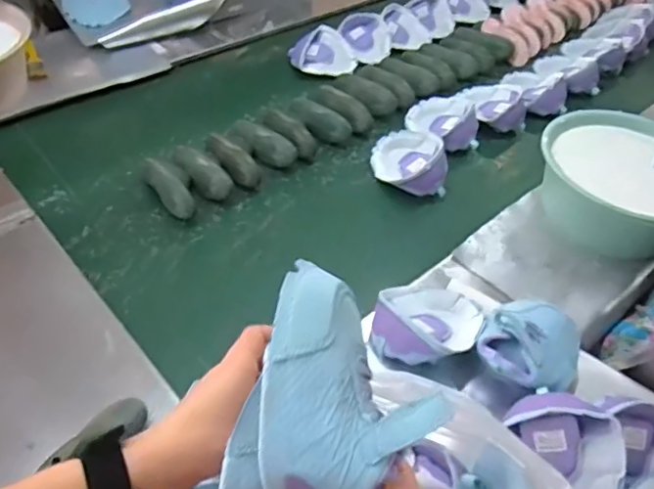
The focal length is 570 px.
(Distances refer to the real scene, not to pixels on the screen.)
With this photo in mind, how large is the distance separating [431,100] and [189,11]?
604mm

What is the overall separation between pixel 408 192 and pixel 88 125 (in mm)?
666

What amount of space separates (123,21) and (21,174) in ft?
1.710

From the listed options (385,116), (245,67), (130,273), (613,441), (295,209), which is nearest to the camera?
(613,441)

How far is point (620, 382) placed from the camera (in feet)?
2.510

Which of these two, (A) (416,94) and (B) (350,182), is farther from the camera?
(A) (416,94)

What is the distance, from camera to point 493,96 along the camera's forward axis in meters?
1.300

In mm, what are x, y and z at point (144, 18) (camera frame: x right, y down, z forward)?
(-425, -527, 1314)

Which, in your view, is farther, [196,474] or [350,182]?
[350,182]

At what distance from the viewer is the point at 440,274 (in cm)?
91.4

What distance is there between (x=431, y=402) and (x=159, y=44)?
121.8 centimetres

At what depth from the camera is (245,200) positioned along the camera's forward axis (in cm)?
104.2

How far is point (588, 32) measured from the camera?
162.1cm

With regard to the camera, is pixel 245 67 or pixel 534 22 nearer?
pixel 245 67

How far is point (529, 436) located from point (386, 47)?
1.062 meters

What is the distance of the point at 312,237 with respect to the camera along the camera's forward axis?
3.169ft

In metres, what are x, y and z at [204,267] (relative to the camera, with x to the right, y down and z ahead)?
(-0.200, 0.037, 0.919)

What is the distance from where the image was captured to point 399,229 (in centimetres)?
100.3

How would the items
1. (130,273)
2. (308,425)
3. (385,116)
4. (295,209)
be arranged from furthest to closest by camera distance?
(385,116), (295,209), (130,273), (308,425)

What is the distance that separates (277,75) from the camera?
1338 millimetres

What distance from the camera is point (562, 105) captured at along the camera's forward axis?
1.327 meters

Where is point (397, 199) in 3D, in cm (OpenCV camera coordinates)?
(13.2, -8.6, 106.7)

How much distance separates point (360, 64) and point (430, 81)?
0.560 ft
